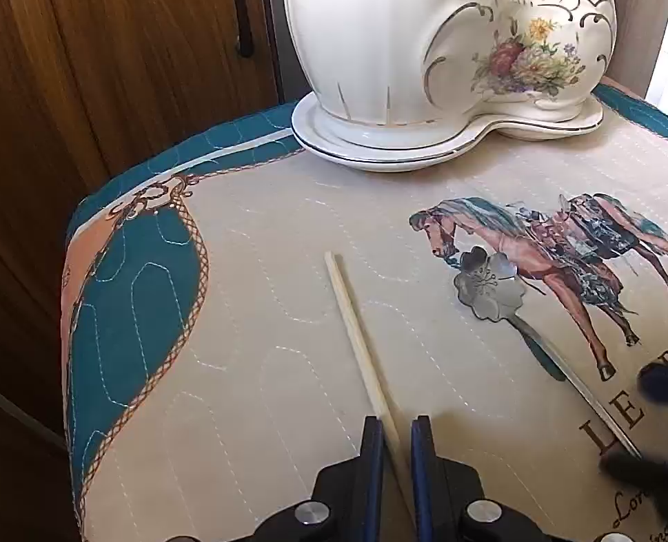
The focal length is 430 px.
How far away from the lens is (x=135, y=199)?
0.696 feet

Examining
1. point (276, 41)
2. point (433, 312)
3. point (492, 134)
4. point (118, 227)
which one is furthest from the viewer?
point (276, 41)

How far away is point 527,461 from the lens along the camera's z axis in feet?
0.36

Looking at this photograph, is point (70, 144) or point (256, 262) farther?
point (70, 144)

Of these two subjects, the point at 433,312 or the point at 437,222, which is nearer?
the point at 433,312

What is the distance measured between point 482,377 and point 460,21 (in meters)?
0.13

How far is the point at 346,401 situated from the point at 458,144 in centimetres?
12.5

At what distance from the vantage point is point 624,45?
0.67 meters

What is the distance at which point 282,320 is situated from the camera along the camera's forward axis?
155 mm

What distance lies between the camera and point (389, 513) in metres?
0.11

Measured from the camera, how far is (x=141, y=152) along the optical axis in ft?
1.22

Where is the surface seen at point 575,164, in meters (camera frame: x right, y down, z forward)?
(0.131, -0.064, 0.205)

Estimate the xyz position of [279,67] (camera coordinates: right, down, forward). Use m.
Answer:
(-0.060, -0.208, 0.395)

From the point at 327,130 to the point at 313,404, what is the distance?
12.7 centimetres

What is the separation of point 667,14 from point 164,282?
3.987 ft

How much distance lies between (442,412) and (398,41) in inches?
5.20

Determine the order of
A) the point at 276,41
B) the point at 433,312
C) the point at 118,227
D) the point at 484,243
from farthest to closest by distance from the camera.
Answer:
1. the point at 276,41
2. the point at 118,227
3. the point at 484,243
4. the point at 433,312

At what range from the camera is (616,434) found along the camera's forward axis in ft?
0.36

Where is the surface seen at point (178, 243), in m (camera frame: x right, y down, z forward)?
(-0.071, -0.014, 0.185)

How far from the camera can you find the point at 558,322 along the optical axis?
0.462ft

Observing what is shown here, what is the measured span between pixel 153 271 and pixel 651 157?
0.951ft

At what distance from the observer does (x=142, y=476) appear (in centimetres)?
11.8
